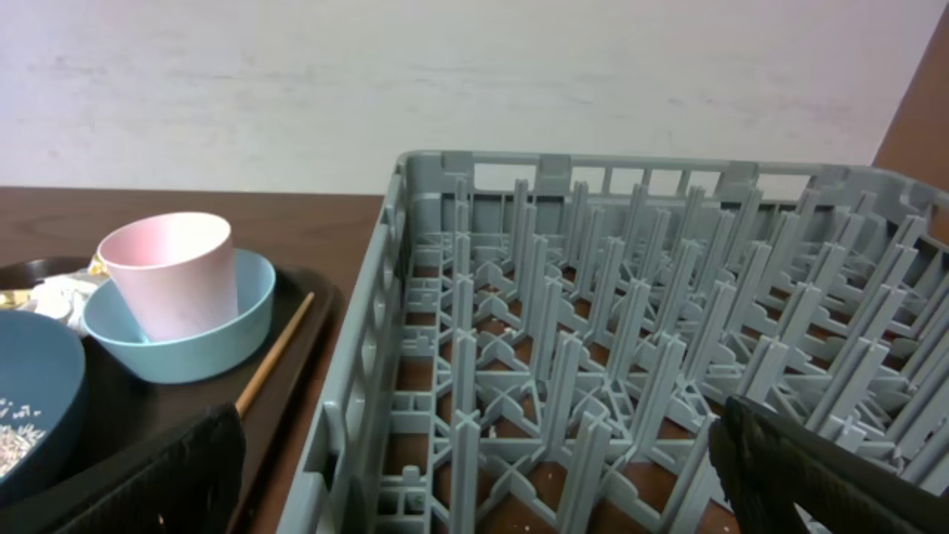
Of two statements, 'the wooden stick at 272,358 is left of the centre' and 'the wooden stick at 272,358 is right of the centre', which is false, the first or the second?
The second.

When adding a border on one side to centre the large dark brown serving tray at 137,408, which side gets the border, left or right?
Left.

